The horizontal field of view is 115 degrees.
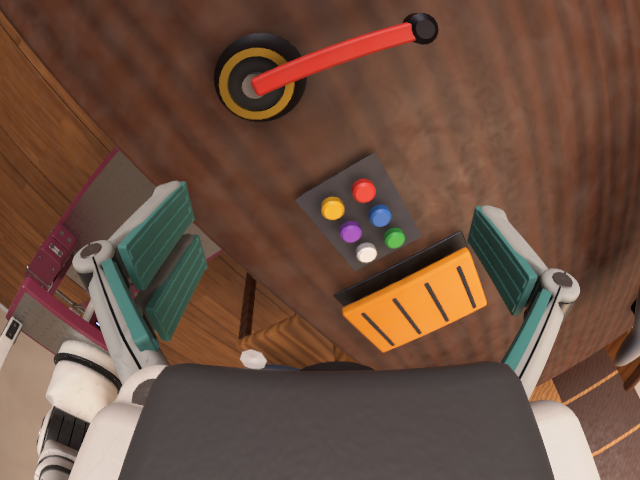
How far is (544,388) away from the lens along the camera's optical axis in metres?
1.79

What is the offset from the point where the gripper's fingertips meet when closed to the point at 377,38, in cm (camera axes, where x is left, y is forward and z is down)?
(-4.3, 9.9, -16.4)

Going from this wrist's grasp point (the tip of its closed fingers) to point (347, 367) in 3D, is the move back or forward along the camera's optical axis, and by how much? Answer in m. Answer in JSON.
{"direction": "back", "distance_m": 0.107}

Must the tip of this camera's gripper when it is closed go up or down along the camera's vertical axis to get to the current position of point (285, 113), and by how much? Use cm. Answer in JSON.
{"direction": "up", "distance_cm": 12.9}

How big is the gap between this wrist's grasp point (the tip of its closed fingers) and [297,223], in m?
0.30

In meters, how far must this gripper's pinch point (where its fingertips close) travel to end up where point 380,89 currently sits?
0.25

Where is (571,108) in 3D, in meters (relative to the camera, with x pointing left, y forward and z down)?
(-0.357, 0.328, -0.187)

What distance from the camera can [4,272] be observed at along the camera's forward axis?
142.0cm

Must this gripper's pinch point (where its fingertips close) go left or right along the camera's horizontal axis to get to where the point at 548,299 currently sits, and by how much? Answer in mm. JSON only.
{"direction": "right", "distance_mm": 61}

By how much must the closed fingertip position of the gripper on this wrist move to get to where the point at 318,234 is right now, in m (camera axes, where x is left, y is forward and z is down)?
(0.008, 0.309, -0.001)

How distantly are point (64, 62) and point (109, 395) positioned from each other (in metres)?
0.58

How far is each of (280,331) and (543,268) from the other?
3.482 feet

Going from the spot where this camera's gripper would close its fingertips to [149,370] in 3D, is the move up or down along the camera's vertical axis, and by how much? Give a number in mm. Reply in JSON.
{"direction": "down", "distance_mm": 30}

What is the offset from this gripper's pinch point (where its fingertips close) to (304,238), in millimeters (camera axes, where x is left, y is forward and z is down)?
(27, 312, 5)

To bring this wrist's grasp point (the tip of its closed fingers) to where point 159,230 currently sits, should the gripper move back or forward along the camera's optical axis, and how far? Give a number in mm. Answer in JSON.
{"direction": "back", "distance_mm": 29}

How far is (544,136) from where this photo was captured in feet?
1.17

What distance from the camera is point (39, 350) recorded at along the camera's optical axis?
1841 millimetres

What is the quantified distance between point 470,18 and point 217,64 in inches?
10.95

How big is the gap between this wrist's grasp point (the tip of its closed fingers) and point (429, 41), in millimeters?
216

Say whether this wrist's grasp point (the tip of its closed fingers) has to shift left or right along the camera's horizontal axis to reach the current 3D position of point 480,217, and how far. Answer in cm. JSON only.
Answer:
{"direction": "right", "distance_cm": 6.0}
